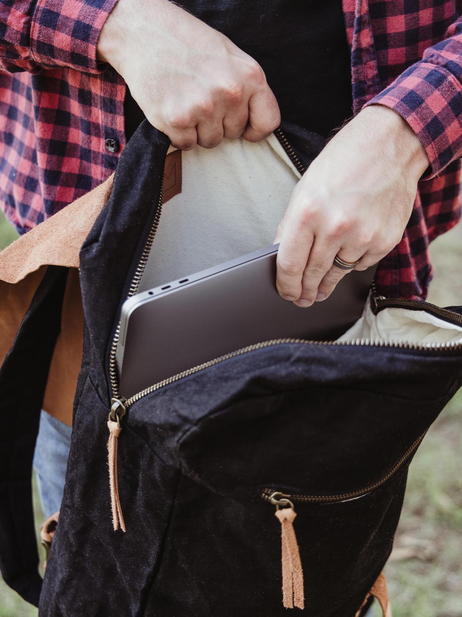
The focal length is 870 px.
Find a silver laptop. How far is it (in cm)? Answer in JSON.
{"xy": [224, 318], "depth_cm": 65.3}
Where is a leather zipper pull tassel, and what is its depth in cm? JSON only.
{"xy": [112, 460], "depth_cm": 65.1}
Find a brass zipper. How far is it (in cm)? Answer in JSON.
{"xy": [129, 294], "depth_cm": 65.2}
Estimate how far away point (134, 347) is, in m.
0.623
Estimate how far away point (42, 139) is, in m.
0.762
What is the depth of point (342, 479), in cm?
62.5
